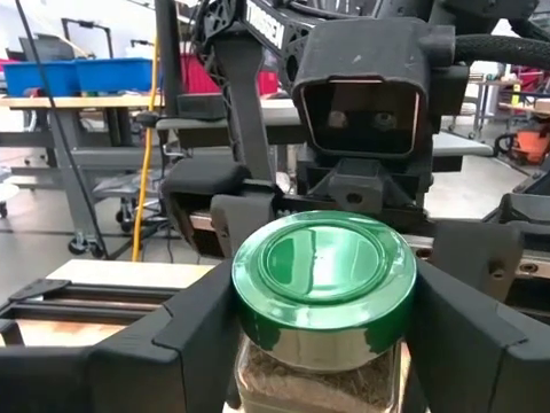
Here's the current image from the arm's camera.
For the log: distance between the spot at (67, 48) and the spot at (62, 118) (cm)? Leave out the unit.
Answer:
222.5
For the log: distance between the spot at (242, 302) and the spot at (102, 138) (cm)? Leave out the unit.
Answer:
286.6
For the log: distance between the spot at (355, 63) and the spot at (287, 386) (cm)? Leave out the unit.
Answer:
10.7
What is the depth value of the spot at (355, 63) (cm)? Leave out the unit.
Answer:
13.2
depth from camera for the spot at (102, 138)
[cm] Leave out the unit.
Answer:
263.9
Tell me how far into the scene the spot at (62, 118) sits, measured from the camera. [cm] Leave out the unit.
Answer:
227.7
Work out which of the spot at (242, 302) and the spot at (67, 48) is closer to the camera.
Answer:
spot at (242, 302)
